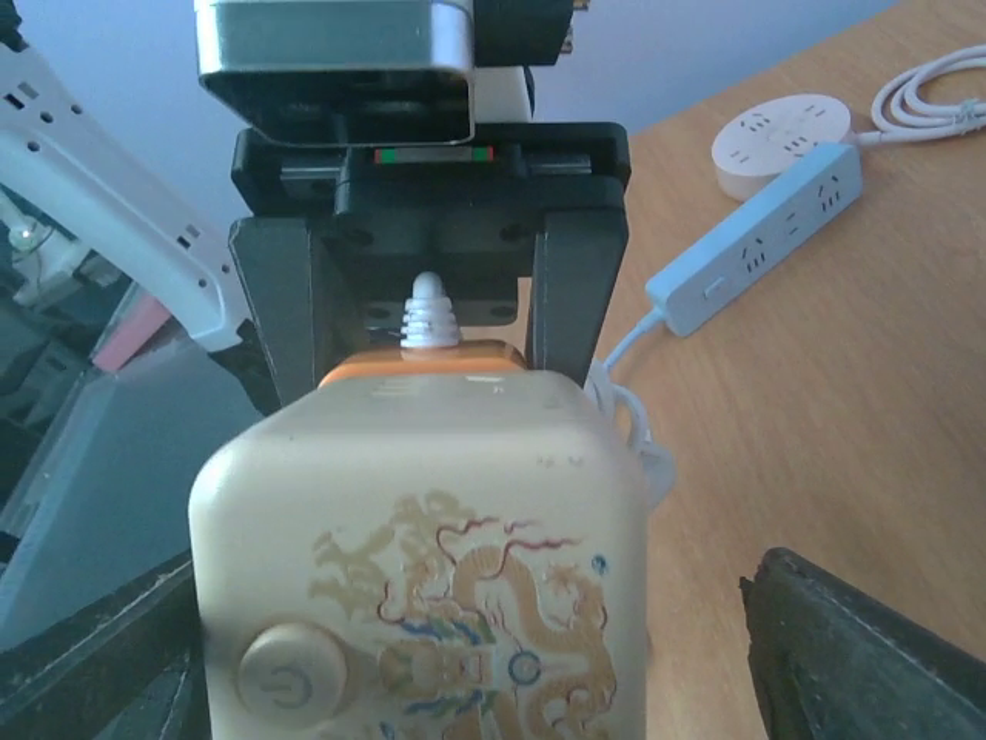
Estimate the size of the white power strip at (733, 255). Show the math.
Real size: about 18.0 cm
Opposite edges: (660, 315), (859, 154)
Apparent size = sqrt((859 - 660)^2 + (315 - 154)^2) = 256 px
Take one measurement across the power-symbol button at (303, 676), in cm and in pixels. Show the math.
Real size: about 1.3 cm
Opposite edges: (238, 676), (345, 676)
Apparent size = 345 - 238 = 107 px
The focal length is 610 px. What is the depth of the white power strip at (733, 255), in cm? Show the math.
Distance from the camera = focal length * real size / apparent size = 610 * 18.0 / 256 = 42.9 cm
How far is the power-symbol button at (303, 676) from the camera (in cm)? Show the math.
Distance from the camera = focal length * real size / apparent size = 610 * 1.3 / 107 = 7.4 cm
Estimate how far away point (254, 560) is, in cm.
7.1
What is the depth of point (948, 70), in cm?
46.7
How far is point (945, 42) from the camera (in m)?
0.49
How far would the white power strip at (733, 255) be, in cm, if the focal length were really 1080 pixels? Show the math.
Distance from the camera = focal length * real size / apparent size = 1080 * 18.0 / 256 = 75.9 cm
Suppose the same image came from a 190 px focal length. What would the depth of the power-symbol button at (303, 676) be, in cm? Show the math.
Distance from the camera = focal length * real size / apparent size = 190 * 1.3 / 107 = 2.3 cm
